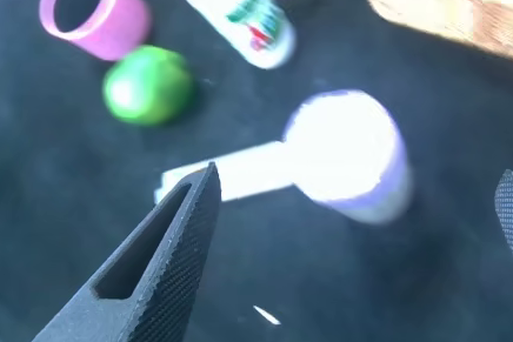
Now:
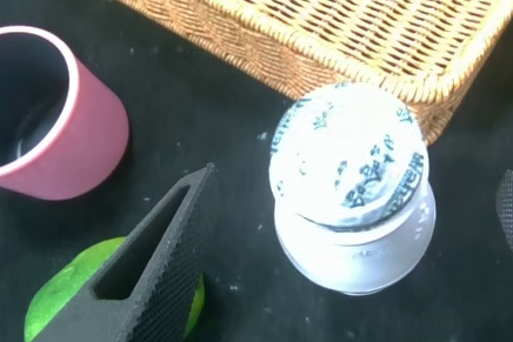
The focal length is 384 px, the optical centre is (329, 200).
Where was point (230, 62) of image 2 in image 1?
out of view
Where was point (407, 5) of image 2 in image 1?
out of view
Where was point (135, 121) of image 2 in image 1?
[152, 11]
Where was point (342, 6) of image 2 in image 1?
out of view
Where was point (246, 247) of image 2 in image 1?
[214, 60]
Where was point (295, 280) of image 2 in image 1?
[240, 70]
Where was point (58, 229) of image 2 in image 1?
hidden
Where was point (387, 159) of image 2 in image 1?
out of view
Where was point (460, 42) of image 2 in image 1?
out of view
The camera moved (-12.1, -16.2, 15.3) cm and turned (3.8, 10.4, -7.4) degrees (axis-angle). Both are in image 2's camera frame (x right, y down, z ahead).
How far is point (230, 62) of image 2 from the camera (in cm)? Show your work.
Match in image 1: out of view, so can't triangulate
Estimated depth ~ 25.0 cm
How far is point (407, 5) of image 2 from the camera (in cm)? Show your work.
Match in image 1: out of view, so can't triangulate
Estimated depth ~ 24.1 cm
